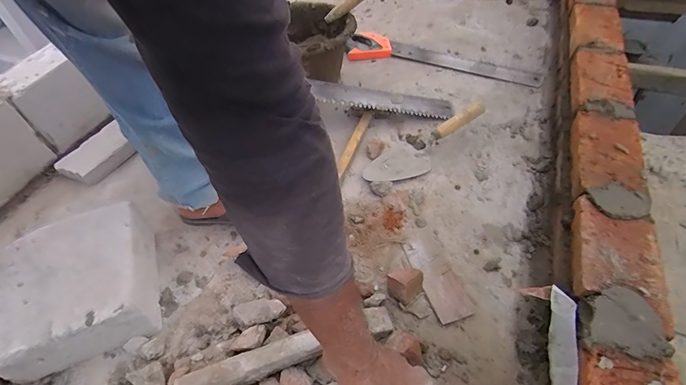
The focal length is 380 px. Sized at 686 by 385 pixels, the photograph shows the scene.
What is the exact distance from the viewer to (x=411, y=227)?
679mm

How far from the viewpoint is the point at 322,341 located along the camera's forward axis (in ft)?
1.147

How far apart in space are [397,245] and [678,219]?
41.59 inches

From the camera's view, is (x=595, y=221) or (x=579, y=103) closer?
(x=595, y=221)

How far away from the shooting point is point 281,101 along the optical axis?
0.232m

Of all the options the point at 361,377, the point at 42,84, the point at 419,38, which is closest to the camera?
the point at 361,377

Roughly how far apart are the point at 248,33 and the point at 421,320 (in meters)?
0.497

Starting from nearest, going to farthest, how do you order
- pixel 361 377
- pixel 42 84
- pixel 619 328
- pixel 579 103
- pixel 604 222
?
pixel 361 377, pixel 619 328, pixel 604 222, pixel 579 103, pixel 42 84

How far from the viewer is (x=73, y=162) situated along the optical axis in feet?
2.616

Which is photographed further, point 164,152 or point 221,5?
point 164,152

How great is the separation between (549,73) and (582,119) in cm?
35.4

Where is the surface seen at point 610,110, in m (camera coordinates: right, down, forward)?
(0.452, -0.140, 0.638)

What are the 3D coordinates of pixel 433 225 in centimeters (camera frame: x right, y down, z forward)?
(16.2, 6.0, 67.8)

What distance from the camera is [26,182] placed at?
800 mm

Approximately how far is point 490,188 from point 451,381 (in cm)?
36.4

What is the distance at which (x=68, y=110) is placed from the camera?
33.10 inches

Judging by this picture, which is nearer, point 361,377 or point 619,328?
point 361,377

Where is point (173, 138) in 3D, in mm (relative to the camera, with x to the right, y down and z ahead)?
(-260, -83, 577)

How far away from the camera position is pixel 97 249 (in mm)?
573

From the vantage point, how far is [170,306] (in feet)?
1.998

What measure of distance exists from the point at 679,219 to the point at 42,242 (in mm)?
1604

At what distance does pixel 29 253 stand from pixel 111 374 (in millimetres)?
224

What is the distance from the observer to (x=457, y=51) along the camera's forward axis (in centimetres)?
104.1
